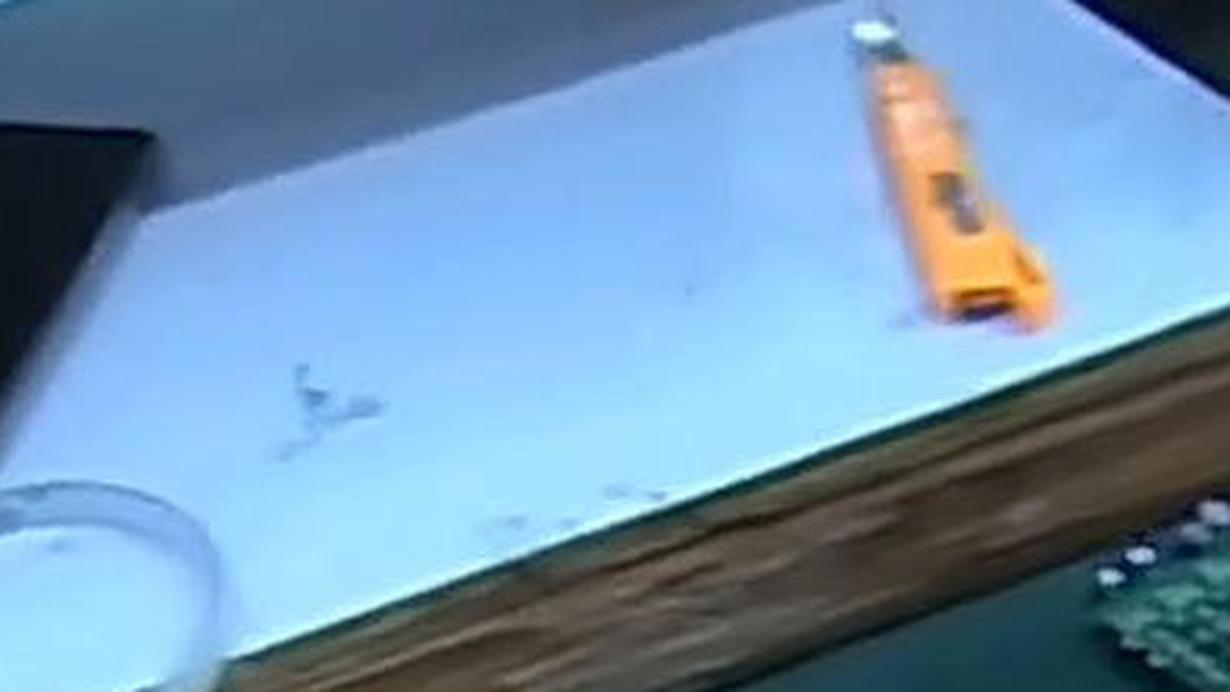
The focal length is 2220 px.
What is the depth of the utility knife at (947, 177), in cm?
56.0
